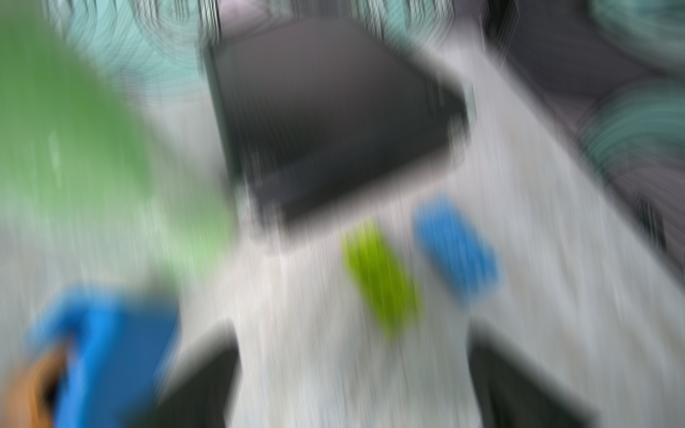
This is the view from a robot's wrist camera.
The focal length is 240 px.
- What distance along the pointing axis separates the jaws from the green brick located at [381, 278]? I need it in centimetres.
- Approximately 7.5 cm.
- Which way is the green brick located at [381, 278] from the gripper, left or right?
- Right.
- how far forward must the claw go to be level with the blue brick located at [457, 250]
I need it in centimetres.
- Approximately 8.6 cm.
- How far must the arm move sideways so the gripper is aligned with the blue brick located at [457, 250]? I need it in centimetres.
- 8.0 cm right.
